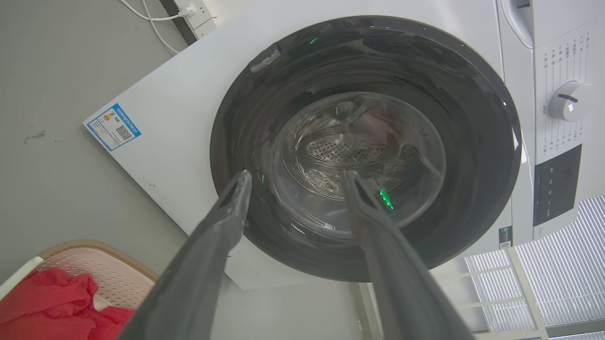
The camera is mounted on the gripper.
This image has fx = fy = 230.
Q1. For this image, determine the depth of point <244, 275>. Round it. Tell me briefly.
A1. Seen from the camera, point <244, 275> lies at a depth of 66 cm.

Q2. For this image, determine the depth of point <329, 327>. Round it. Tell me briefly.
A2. Seen from the camera, point <329, 327> lies at a depth of 111 cm.

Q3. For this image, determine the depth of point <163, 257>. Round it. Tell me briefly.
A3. Seen from the camera, point <163, 257> lies at a depth of 55 cm.

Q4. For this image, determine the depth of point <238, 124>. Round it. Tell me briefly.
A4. Seen from the camera, point <238, 124> lies at a depth of 38 cm.

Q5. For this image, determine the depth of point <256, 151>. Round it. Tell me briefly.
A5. Seen from the camera, point <256, 151> lies at a depth of 41 cm.

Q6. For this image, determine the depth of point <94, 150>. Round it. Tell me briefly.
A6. Seen from the camera, point <94, 150> lies at a depth of 49 cm.

